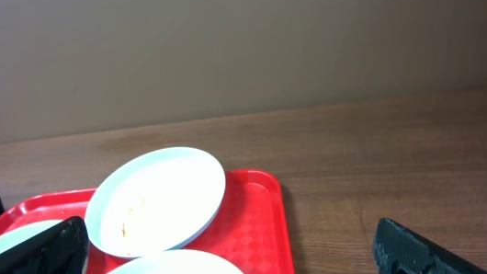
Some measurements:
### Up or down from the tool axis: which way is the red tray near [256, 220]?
The gripper should go down.

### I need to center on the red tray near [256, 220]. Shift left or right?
I'd say right.

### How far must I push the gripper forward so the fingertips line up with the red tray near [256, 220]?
Looks like 199 millimetres.

